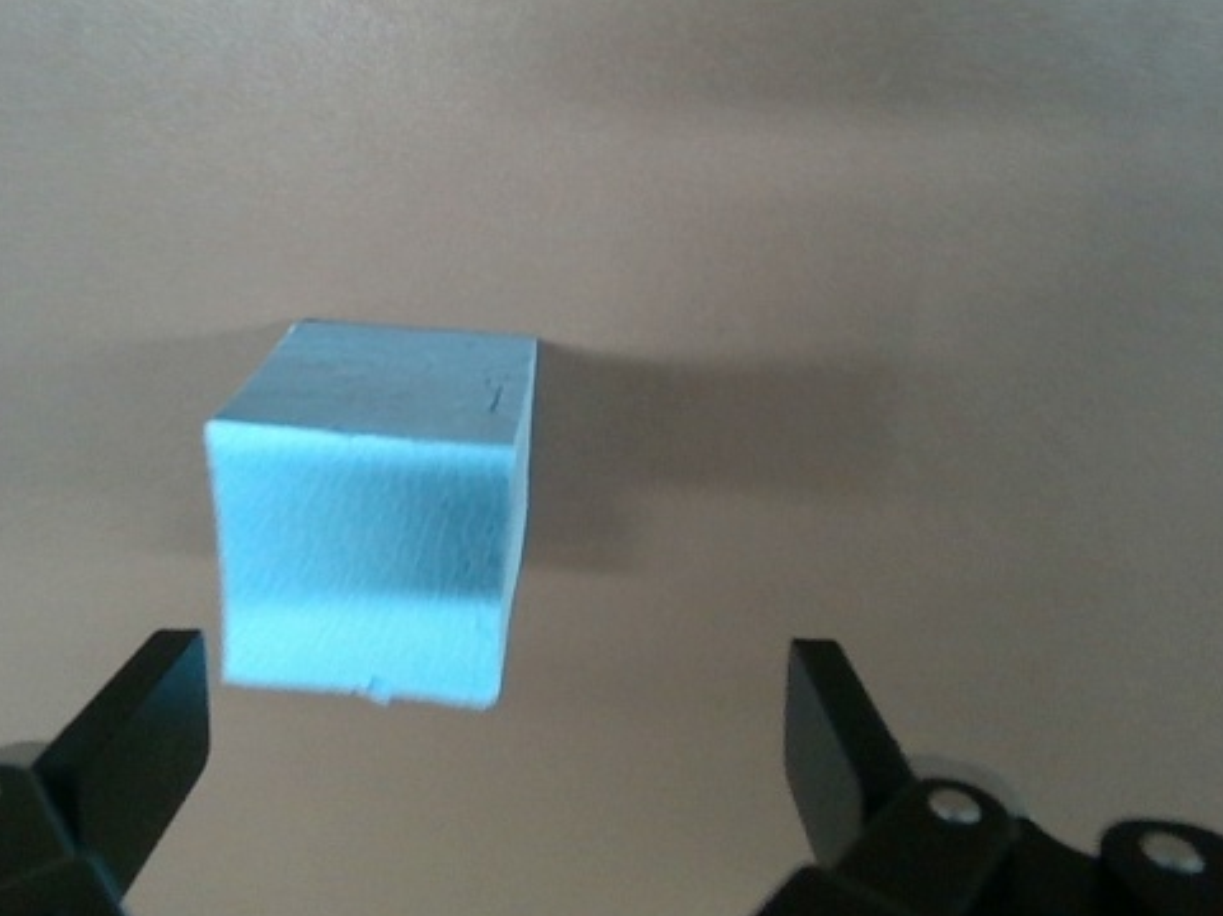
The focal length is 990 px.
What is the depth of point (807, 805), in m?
0.137
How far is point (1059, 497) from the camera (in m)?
0.239
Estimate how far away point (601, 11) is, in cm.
20.9
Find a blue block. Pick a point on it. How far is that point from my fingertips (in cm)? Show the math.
Where the fingertips would meet: pixel (497, 696), depth: about 16.4 cm
Blue block: pixel (367, 459), depth: about 17.6 cm
Ahead = object depth - fingertip depth = 17.6 - 16.4 = 1.2 cm
Right of the fingertips: about -2.4 cm
Down from the fingertips: about -3.8 cm
Straight-line distance = sqrt(ahead^2 + right^2 + down^2) = sqrt(1.2^2 + (-2.4)^2 + (-3.8)^2) = 4.7 cm
